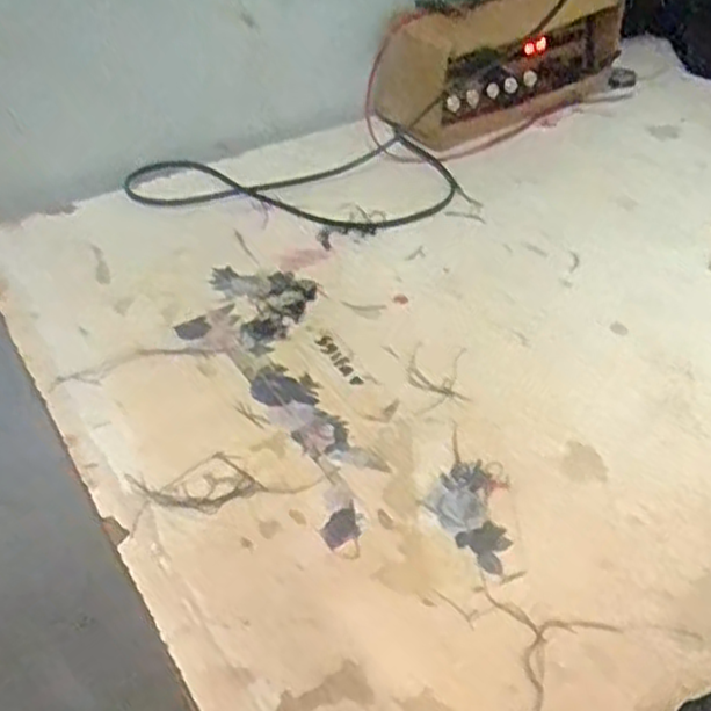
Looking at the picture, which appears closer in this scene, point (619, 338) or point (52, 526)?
point (619, 338)

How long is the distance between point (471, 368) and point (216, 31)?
0.964 feet

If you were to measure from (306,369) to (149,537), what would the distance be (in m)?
0.131

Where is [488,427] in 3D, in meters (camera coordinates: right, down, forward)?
(0.067, 0.036, 0.440)

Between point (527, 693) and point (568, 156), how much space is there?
0.415 metres

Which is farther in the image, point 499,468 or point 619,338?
point 619,338

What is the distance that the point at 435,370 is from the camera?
0.470 meters

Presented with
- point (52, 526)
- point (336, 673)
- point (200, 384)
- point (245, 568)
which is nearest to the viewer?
point (336, 673)

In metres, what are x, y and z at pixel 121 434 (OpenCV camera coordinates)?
(-0.120, 0.040, 0.443)

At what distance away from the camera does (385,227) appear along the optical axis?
0.571 meters

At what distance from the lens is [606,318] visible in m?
0.500

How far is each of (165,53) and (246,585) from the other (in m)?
0.351

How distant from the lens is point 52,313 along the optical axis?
20.15 inches

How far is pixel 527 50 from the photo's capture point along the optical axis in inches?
26.00

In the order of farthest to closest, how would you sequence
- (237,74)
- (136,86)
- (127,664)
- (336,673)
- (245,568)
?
(127,664) > (237,74) > (136,86) > (245,568) > (336,673)

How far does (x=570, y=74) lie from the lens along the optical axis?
68.4 cm

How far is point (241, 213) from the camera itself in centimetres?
59.0

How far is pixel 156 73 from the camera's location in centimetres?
56.3

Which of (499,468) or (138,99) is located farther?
(138,99)

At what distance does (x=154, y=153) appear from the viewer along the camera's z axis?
0.617 meters

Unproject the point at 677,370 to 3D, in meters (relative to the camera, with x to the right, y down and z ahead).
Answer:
(0.172, 0.008, 0.470)

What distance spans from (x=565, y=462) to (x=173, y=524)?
18.9 centimetres

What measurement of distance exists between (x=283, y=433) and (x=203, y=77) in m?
0.287
